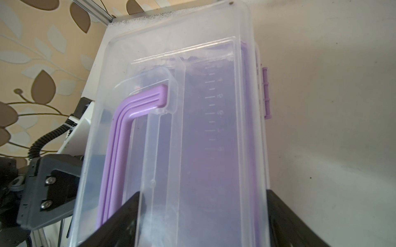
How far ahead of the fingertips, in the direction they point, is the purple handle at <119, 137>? about 32 mm
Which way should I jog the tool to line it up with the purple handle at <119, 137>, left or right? left
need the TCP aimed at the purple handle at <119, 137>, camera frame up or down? up
